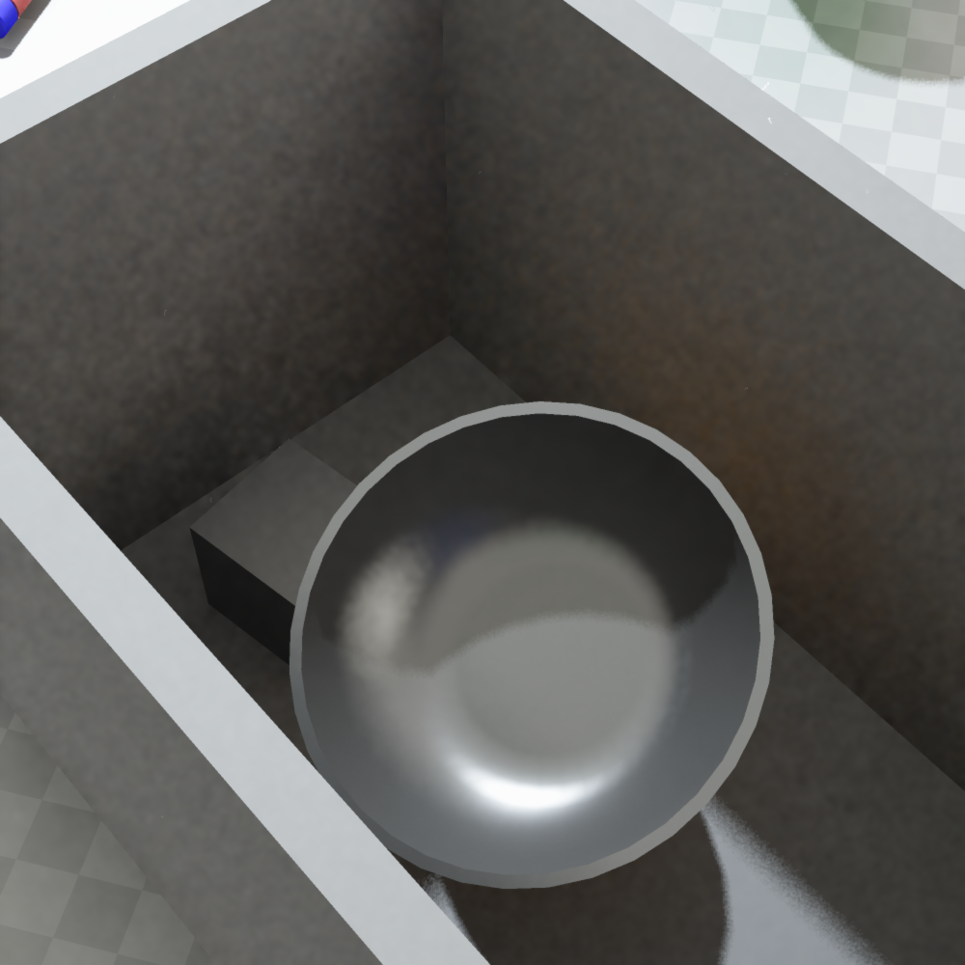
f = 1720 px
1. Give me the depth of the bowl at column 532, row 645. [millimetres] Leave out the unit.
418
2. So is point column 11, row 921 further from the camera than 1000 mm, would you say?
Nope
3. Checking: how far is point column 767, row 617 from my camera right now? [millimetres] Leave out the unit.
378
